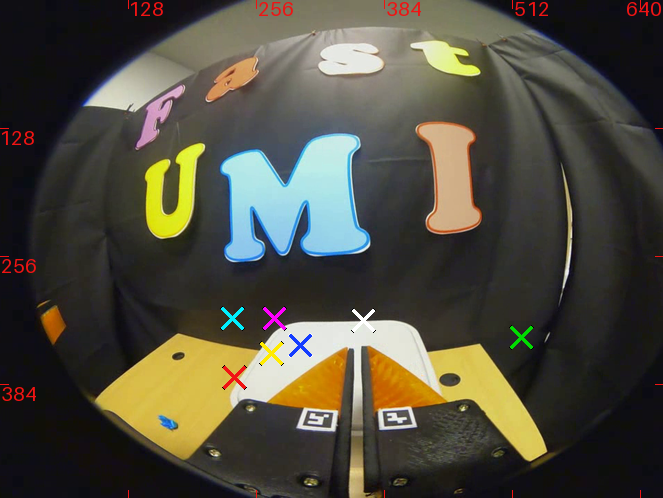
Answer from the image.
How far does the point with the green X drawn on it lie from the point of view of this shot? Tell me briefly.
Roughly 43.4 cm.
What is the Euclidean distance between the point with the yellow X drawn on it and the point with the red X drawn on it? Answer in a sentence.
It's about 43.1 cm.
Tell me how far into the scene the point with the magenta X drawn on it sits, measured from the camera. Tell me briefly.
Depth: 59.0 cm.
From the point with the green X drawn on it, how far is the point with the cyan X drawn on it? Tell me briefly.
Roughly 90.5 cm.
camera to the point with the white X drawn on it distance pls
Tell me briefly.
Roughly 55.7 cm.
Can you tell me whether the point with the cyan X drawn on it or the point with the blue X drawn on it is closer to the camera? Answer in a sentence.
I'd say the point with the blue X drawn on it.
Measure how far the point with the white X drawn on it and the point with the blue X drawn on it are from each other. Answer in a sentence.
I'd say 31.0 cm.
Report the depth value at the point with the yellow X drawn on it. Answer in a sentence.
I'd say 26.0 cm.
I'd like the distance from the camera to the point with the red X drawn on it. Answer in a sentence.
Its depth is about 51.0 cm.
